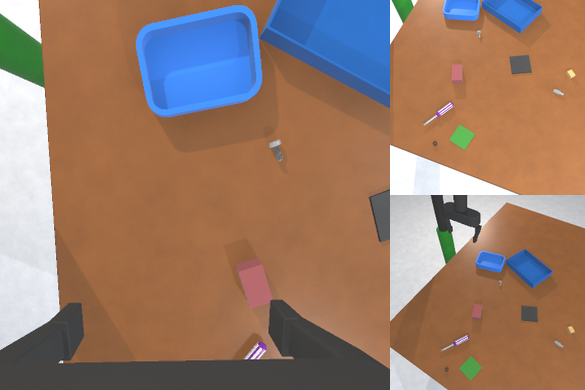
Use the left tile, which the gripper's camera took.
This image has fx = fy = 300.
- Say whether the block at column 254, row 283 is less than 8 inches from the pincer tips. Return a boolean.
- False
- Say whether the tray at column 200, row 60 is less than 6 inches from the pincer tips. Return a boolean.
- False
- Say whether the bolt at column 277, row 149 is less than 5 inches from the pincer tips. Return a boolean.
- False
